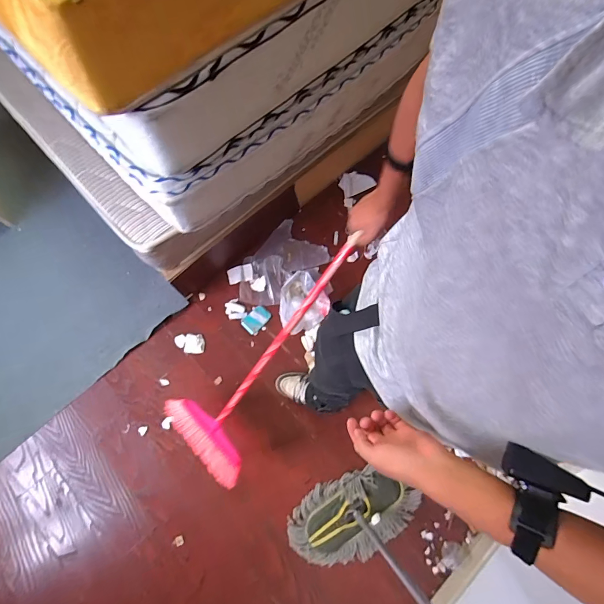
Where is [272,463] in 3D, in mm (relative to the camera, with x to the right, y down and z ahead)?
(-105, 570, 1222)

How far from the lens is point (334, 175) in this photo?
5.179ft

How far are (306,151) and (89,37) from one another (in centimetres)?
70.4

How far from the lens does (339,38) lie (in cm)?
88.1

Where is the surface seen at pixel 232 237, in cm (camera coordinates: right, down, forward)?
(-28.6, -26.6, 143.3)

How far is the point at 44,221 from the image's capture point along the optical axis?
1500mm

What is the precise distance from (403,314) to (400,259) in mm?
61

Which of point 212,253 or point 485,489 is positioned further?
point 212,253

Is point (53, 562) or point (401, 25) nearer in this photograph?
point (401, 25)

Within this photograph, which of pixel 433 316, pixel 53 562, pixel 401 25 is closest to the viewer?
pixel 433 316

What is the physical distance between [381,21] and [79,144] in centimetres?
100.0

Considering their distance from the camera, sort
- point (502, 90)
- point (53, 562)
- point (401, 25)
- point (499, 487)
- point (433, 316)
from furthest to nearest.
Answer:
point (53, 562) > point (401, 25) > point (499, 487) > point (433, 316) > point (502, 90)

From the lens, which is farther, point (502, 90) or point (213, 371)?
point (213, 371)

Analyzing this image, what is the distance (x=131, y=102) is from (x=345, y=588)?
59.34 inches

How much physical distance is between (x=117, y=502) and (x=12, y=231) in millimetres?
1175

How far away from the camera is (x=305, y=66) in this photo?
85.2cm

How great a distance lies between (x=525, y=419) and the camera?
11.13 inches

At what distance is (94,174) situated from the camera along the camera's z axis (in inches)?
42.49

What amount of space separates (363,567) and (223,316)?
1028 millimetres

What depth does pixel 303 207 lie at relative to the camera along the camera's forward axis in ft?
5.09

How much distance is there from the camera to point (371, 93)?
115.9 cm

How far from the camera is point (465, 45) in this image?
0.21 metres

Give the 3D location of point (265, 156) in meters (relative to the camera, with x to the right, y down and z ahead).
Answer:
(-0.106, -0.420, 1.002)
